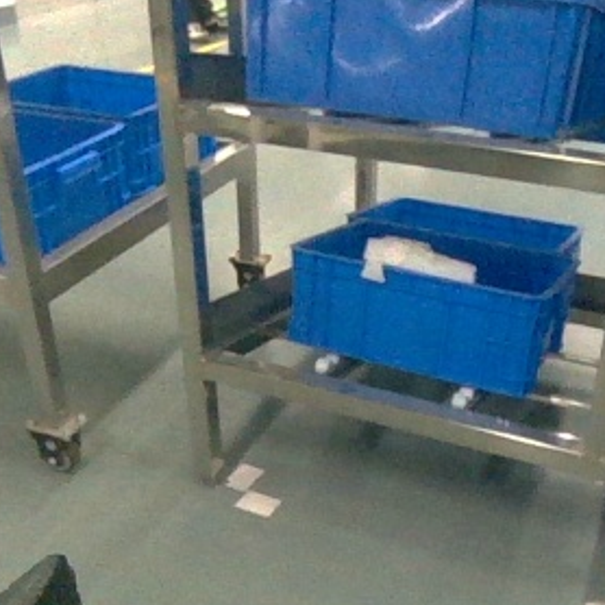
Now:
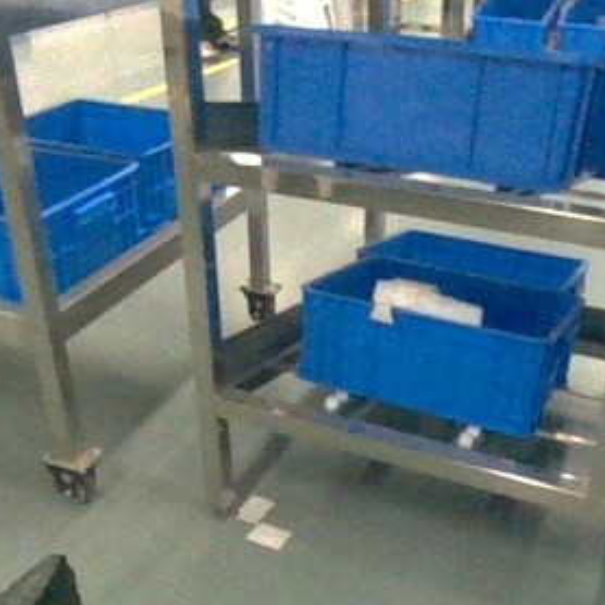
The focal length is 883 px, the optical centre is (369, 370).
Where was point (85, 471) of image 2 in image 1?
[70, 438]
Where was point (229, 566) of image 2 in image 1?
[219, 535]
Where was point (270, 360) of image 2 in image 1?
[260, 325]
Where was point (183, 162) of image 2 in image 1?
[169, 114]
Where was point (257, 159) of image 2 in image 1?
[245, 110]
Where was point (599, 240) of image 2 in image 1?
[596, 185]
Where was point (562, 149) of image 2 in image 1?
[558, 92]
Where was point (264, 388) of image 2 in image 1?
[253, 351]
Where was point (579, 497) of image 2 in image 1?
[576, 455]
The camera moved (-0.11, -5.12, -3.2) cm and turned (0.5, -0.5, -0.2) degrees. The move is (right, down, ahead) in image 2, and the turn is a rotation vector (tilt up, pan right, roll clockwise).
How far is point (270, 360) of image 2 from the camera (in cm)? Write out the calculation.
Same point in image 1: (260, 325)
Lens distortion: small
Corrected for the turn = (260, 325) rotated by (-0.5, 0.5, 0.2) degrees = (268, 332)
Parallax in y = 332 - 360 = -28 px
Pixels from centre = 332 - 370 = -38 px
Depth = (focal length * move down - pixels from centre * move ahead) / parallax = (883 * (-5.12) - (-38) * (-3.2)) / (-28) = (-4520.96 - 121.6) / (-28) = -4642.56 / (-28) = 165.8 cm
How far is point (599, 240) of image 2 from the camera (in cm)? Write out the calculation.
Same point in image 1: (596, 185)
Lens distortion: small
Corrected for the turn = (596, 185) rotated by (-0.5, 0.5, 0.2) degrees = (604, 193)
Parallax in y = 193 - 240 = -47 px
Pixels from centre = 193 - 370 = -177 px
Depth = (focal length * move down - pixels from centre * move ahead) / parallax = (883 * (-5.12) - (-177) * (-3.2)) / (-47) = (-4520.96 - 566.4) / (-47) = -5087.36 / (-47) = 108.2 cm
